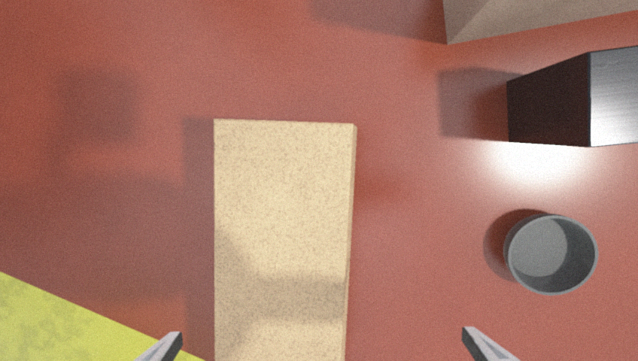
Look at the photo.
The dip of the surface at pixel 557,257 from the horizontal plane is 0 degrees.
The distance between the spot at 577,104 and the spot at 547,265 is 12.8 cm.
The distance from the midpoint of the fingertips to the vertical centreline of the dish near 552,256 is 13.2 cm.
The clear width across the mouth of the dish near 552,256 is 4.9 cm.
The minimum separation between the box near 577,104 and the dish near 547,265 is 4.6 cm.
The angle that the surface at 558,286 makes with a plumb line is 5 degrees.
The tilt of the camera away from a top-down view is 11 degrees.
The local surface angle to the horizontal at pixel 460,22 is 90 degrees.
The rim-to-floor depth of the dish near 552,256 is 1.6 cm.
